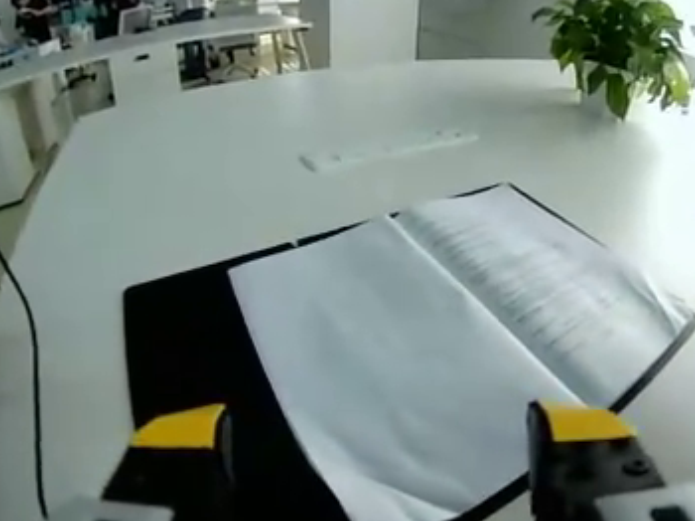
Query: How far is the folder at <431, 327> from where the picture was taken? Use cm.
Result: 33.3 centimetres
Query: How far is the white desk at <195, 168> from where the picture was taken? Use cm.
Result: 59.8 centimetres
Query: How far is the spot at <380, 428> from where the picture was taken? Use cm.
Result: 26.6 centimetres
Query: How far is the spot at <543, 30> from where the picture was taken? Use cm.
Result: 242.1 centimetres
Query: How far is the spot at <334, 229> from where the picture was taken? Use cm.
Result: 45.8 centimetres
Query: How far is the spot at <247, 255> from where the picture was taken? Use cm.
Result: 42.5 centimetres
